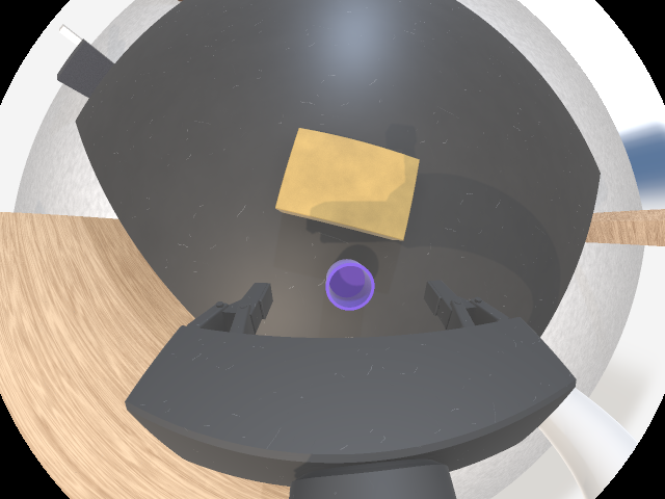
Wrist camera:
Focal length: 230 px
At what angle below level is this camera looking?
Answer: about 87°
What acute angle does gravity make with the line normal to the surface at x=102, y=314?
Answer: about 90°
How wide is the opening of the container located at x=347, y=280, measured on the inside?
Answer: about 4.4 centimeters
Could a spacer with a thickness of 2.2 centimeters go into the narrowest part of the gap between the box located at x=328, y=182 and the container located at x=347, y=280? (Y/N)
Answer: Y
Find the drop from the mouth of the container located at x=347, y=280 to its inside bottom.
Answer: about 4.0 centimeters
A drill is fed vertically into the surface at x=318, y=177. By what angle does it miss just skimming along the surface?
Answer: about 90°
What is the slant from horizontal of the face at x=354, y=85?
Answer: about 0°
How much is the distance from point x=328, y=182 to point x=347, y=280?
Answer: about 11.6 centimeters
